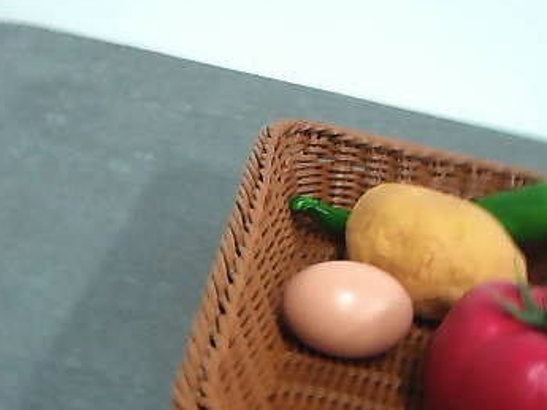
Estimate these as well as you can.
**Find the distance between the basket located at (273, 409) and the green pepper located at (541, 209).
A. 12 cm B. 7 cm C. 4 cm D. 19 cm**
D.

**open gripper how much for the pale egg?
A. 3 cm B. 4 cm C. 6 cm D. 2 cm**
C.

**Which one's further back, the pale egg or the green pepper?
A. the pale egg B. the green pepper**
B.

